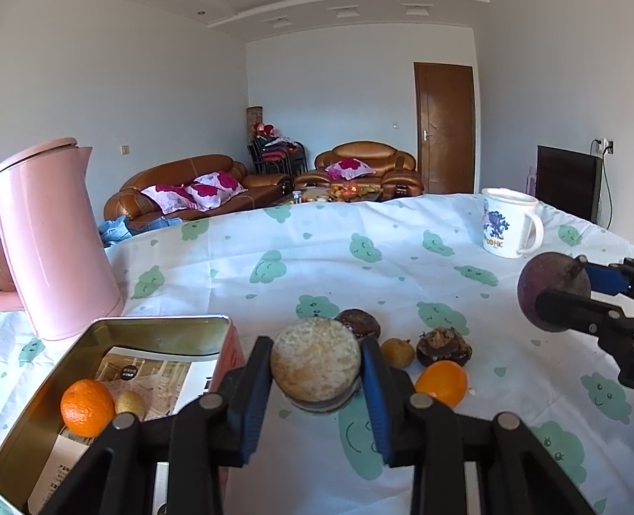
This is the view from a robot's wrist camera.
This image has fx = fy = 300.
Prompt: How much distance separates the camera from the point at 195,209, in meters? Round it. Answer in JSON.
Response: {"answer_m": 2.3}

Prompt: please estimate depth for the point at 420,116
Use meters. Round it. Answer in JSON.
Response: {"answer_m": 3.8}

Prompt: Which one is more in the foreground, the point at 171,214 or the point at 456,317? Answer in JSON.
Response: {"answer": "point at 456,317"}

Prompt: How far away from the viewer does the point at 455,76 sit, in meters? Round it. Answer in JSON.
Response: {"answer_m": 3.4}

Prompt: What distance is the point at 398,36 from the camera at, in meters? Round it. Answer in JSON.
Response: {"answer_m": 3.4}

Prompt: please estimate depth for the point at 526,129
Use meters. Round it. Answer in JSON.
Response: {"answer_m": 2.3}

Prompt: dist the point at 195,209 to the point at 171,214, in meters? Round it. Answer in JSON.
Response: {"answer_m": 0.3}

